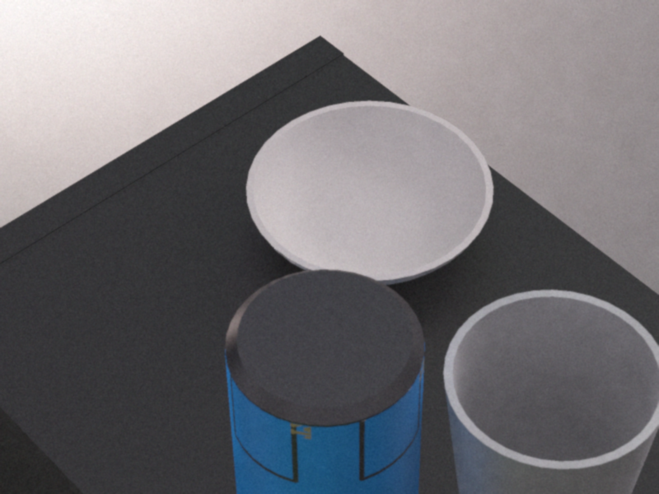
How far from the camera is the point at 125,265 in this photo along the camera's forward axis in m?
0.808

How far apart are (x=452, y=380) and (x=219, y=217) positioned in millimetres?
215

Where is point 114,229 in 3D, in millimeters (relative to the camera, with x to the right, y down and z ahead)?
(-93, -8, 822)

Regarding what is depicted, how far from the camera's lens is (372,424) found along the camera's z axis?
0.612 meters

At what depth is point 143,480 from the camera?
28.93 inches

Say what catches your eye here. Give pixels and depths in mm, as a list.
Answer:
- bowl (370, 190): 830 mm

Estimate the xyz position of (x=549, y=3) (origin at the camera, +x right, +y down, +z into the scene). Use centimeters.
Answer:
(14.4, -16.0, 124.4)

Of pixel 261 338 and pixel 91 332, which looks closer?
pixel 261 338

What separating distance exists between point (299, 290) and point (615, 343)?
0.378ft

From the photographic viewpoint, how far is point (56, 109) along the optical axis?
140.6 cm

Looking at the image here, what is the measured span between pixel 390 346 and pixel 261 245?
202 mm

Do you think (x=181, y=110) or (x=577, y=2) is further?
(x=181, y=110)

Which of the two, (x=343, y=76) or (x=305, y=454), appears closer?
(x=305, y=454)

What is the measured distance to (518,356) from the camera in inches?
26.82

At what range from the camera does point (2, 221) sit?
4.967 ft

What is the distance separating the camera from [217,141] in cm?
85.7

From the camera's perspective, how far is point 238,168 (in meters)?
0.845

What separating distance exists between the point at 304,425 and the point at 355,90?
30.1 centimetres
